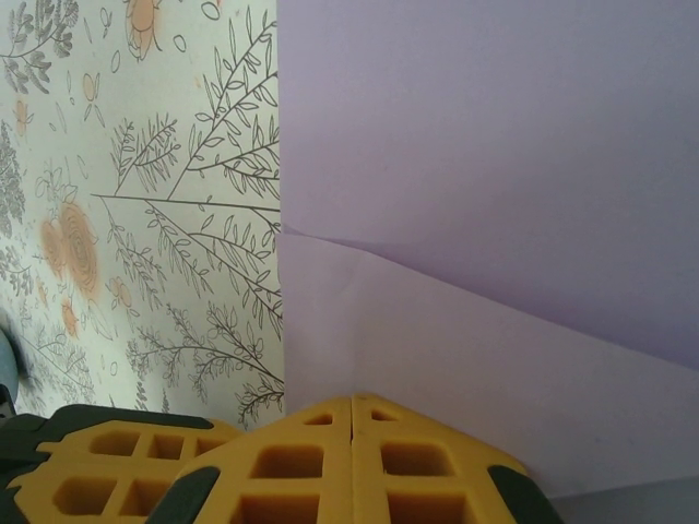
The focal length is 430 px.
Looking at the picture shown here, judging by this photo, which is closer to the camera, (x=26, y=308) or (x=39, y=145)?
(x=39, y=145)

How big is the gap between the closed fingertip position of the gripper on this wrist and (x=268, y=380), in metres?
0.032

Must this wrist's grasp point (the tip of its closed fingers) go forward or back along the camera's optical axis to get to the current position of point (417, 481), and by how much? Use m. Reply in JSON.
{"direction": "back", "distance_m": 0.033}

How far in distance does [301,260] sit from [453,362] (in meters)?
0.040

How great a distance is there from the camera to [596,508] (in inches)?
2.41

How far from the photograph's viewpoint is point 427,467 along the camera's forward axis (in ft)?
0.241

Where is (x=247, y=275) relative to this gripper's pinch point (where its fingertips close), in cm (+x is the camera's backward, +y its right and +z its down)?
(-1.8, -2.7, -3.0)

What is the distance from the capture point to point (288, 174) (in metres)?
0.093

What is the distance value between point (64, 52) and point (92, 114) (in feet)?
0.094

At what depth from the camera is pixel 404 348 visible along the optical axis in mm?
79

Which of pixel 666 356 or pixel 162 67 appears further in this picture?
pixel 162 67

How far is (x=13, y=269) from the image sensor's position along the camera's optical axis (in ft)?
0.967

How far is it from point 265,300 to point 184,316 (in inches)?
1.83

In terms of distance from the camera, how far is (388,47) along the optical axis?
0.071m

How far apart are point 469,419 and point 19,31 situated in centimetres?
23.8

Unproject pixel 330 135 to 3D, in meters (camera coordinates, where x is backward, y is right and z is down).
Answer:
(-0.083, -0.004, -0.024)

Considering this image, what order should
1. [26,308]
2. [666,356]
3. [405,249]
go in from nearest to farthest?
1. [666,356]
2. [405,249]
3. [26,308]

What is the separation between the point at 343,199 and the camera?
83 mm

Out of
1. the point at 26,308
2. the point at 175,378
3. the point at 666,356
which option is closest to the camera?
the point at 666,356

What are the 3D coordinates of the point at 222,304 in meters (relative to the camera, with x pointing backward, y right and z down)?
(-0.122, -0.037, 0.012)

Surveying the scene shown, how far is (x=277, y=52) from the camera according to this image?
88 millimetres

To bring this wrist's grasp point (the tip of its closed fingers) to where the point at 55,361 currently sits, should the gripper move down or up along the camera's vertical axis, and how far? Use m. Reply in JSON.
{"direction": "down", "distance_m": 0.030}

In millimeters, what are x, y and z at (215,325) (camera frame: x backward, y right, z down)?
(-127, -40, 19)

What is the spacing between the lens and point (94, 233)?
0.178 metres

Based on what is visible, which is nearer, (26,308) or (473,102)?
(473,102)

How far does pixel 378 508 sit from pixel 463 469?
0.016 m

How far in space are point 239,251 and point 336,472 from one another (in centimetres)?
6.5
